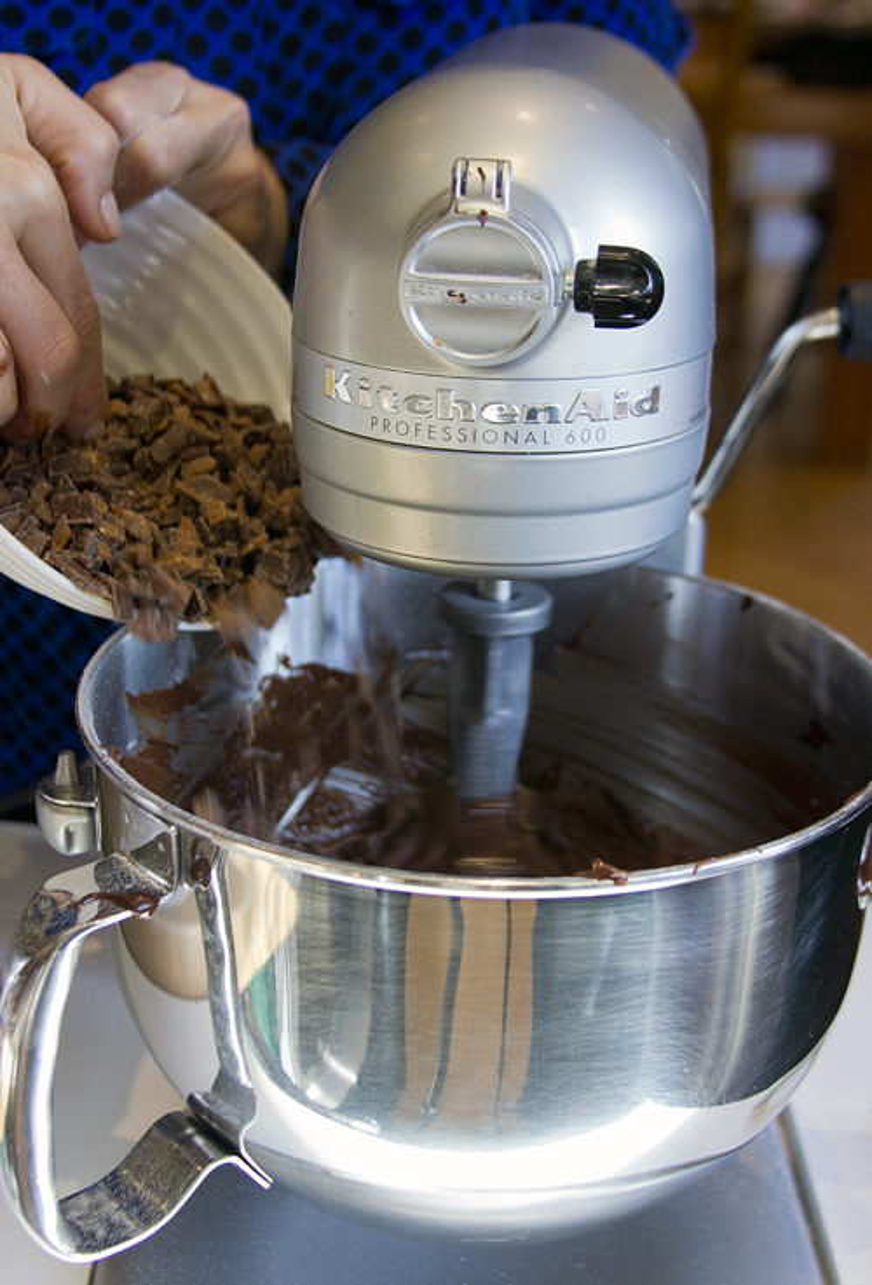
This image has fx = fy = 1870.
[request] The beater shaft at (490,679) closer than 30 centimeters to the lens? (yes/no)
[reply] No
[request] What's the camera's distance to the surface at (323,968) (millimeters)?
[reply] Roughly 466 millimeters
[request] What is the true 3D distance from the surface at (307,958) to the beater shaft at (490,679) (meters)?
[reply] Roughly 0.158 meters
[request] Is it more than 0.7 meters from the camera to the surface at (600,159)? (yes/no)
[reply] No
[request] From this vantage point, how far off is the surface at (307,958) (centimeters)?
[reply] Roughly 46.7 centimeters
